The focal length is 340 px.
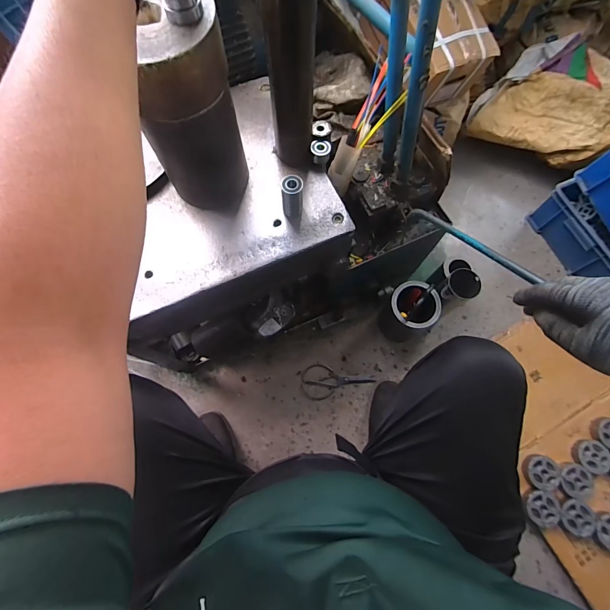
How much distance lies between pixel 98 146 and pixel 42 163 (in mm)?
34

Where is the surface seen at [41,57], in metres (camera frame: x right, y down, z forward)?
(-0.155, -0.145, 0.197)

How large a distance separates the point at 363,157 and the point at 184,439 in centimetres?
64.6

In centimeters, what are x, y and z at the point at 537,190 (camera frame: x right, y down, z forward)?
(79.4, -39.2, 114.6)

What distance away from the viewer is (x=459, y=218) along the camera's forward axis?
1125mm

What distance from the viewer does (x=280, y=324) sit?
2.900 feet

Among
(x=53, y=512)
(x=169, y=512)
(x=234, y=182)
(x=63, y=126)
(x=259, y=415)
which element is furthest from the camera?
(x=259, y=415)

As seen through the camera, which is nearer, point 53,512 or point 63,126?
point 53,512

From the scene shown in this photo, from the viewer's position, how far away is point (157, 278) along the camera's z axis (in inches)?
21.25

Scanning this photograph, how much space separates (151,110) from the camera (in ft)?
1.24

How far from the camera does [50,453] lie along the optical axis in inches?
6.71

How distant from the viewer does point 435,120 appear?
0.99 m

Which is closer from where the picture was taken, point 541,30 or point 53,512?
point 53,512

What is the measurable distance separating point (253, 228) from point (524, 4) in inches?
43.50

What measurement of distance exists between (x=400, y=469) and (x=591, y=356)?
28.6 centimetres

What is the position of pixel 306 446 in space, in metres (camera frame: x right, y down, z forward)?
(0.004, 0.371, 0.882)

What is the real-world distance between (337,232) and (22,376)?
1.546 ft

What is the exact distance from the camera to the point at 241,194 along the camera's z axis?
58.5cm

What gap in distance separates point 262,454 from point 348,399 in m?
0.27

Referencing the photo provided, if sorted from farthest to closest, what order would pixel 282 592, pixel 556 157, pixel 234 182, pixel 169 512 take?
pixel 556 157 → pixel 234 182 → pixel 169 512 → pixel 282 592

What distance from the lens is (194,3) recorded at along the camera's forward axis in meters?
0.35

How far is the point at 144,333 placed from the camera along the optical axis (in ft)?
1.89

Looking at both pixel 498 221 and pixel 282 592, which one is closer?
pixel 282 592
